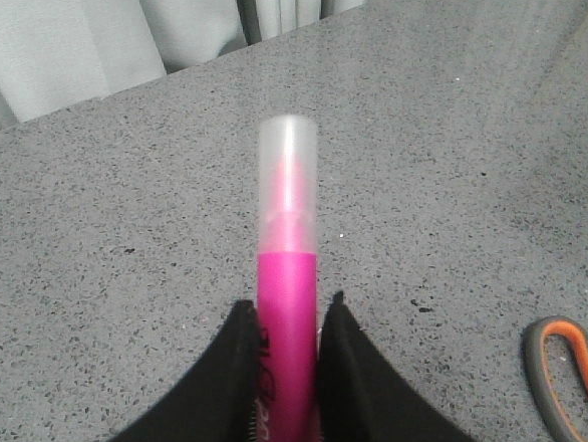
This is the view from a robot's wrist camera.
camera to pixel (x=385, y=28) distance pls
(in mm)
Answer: about 496 millimeters
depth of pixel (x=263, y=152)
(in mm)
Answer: about 114 millimeters
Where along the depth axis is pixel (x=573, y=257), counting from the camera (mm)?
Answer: about 303 millimeters
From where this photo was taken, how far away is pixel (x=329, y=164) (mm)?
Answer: about 357 millimeters
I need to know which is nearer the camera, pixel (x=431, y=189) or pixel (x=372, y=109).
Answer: pixel (x=431, y=189)
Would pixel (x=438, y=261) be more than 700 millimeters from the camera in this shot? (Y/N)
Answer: N
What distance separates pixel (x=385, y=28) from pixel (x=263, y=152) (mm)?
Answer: about 434 millimeters
